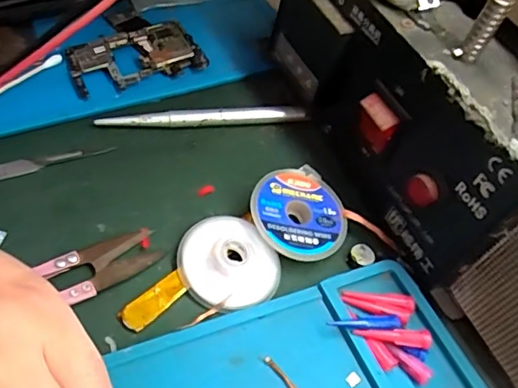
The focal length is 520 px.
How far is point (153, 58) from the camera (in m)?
0.300
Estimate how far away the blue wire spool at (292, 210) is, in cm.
24.2
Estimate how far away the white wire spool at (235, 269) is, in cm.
22.7
